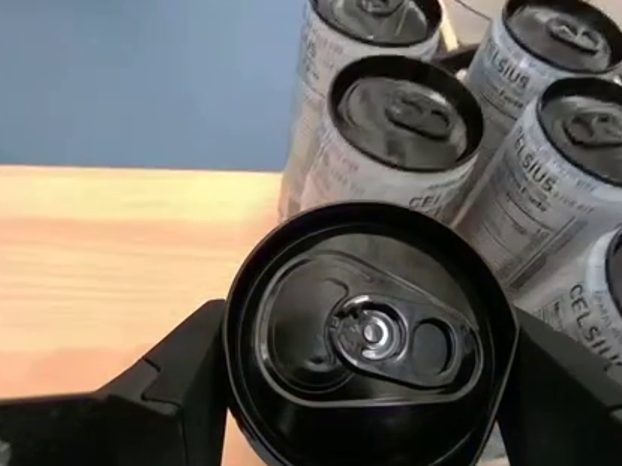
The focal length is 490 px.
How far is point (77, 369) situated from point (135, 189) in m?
0.120

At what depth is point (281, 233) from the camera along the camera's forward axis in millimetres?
99

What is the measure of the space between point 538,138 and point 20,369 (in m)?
0.266

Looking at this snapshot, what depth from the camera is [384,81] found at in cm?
17.3

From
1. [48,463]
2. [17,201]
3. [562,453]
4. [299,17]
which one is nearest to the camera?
[48,463]

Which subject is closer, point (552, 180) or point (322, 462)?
point (322, 462)

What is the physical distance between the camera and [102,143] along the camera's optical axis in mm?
386

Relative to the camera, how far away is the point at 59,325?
0.266 meters

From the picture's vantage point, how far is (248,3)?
0.509m

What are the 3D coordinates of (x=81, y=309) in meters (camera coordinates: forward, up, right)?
(0.272, -0.043, -0.128)

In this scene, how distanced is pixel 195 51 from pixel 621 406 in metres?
0.464

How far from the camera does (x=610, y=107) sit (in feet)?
0.604

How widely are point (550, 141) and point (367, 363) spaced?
4.75 inches

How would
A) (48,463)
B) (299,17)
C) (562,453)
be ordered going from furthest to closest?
(299,17) → (562,453) → (48,463)

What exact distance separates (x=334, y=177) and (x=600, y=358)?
0.104m

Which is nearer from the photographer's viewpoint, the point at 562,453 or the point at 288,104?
the point at 562,453

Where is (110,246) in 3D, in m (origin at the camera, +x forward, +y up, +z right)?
(0.296, -0.008, -0.122)

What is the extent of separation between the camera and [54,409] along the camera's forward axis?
4.3 cm

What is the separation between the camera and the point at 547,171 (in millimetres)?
170

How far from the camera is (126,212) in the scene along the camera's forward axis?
12.20 inches

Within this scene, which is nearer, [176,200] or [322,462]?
[322,462]

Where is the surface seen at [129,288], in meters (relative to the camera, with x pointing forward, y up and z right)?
(0.283, -0.032, -0.105)

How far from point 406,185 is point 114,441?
0.121 meters
